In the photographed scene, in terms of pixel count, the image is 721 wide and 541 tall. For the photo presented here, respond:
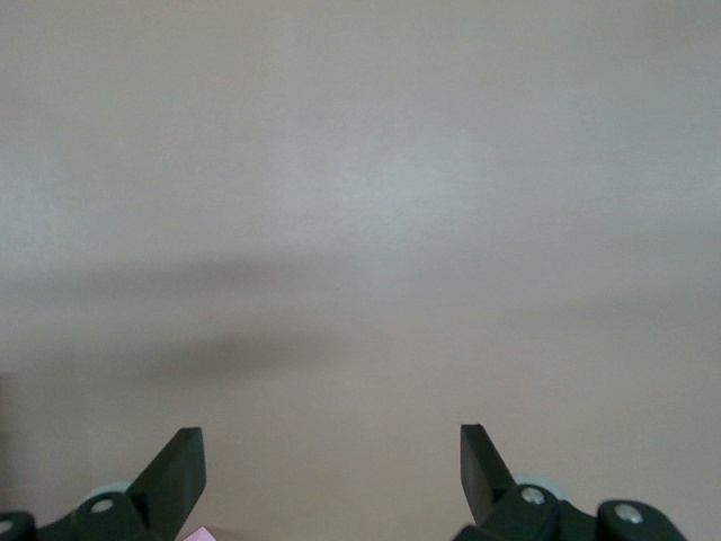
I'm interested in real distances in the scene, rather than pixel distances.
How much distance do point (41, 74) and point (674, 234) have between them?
27.56 inches

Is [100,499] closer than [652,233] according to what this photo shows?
Yes

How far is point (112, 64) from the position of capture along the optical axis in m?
0.424

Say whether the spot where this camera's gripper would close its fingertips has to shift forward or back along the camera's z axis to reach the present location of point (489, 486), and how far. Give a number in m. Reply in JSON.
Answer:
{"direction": "back", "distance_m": 0.048}

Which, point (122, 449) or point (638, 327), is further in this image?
point (638, 327)

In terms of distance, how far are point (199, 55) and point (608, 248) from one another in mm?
491

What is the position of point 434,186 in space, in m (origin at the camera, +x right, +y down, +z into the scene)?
(0.077, -0.093, 0.473)

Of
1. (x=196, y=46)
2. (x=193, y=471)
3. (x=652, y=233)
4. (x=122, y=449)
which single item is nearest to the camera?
(x=193, y=471)

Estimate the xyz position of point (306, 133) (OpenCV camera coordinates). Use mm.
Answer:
(-59, -144, 452)

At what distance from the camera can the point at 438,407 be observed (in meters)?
0.502

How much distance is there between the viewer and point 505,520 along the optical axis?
96 millimetres

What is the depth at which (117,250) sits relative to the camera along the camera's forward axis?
445 millimetres

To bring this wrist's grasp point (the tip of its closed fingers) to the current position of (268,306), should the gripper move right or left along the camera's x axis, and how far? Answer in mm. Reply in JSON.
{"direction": "left", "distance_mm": 91}

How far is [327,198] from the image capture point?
1.516ft

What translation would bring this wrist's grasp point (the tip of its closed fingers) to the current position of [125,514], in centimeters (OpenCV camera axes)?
(-4.4, -0.4, -6.5)

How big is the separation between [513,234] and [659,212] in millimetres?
180

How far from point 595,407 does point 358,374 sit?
29.3 cm

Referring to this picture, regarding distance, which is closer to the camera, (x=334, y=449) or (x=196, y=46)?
(x=196, y=46)

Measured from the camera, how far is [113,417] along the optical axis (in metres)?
0.463

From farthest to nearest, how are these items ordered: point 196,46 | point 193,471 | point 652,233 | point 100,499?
point 652,233 → point 196,46 → point 193,471 → point 100,499

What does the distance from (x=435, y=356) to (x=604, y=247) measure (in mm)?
233

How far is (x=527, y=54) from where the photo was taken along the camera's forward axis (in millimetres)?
467

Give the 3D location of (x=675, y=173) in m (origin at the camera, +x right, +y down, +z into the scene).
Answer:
(0.361, -0.115, 0.500)

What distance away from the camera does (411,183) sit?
470 mm

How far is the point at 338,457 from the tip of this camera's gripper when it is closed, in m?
0.366

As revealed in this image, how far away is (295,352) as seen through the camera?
0.477 meters

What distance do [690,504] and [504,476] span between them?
0.628 meters
